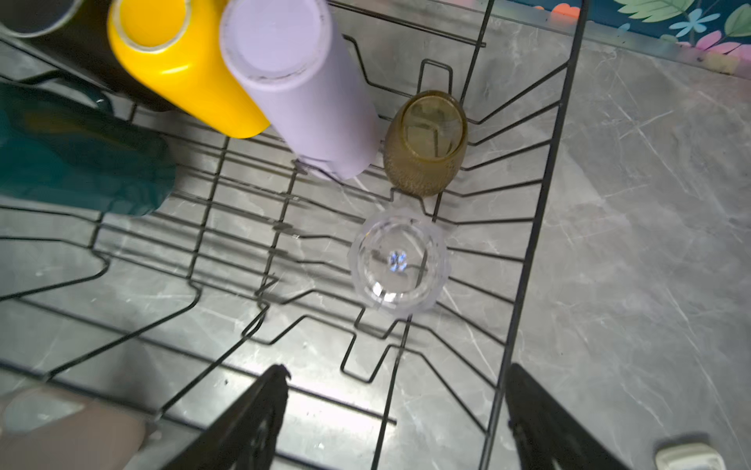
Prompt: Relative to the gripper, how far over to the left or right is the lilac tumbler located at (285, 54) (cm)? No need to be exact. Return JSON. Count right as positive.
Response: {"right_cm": -5}

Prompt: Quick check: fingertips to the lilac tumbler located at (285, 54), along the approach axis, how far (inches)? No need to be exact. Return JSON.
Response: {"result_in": 4}

